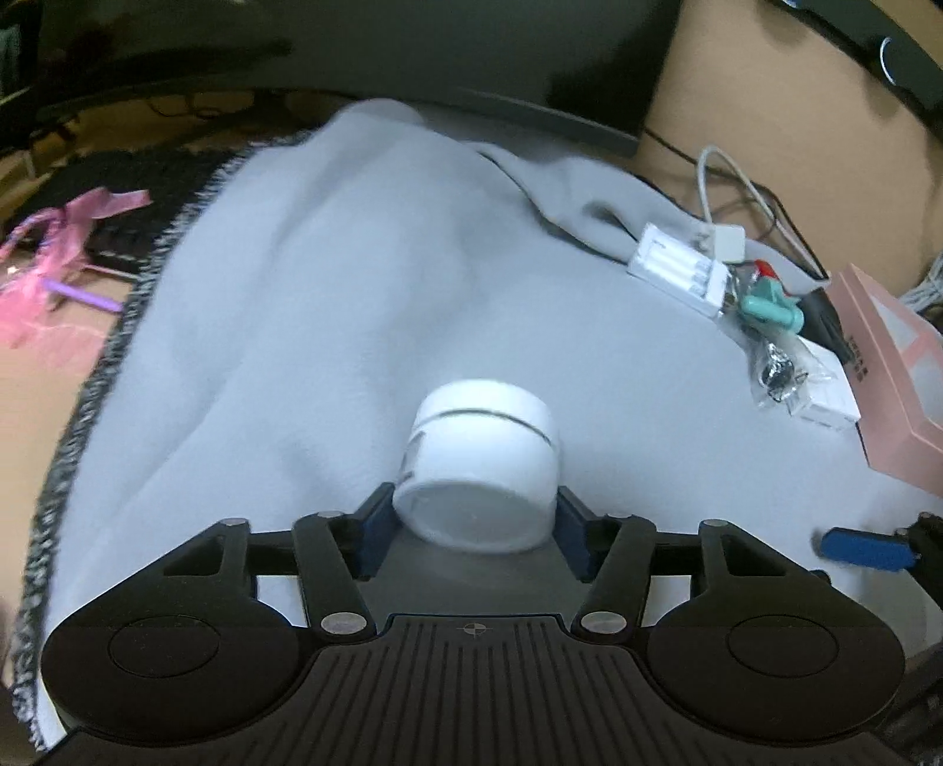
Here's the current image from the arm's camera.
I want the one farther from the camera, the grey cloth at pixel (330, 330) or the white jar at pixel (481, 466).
the grey cloth
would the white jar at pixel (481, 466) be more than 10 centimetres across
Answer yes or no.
no
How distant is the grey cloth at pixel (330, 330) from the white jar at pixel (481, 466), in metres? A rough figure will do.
0.10 metres
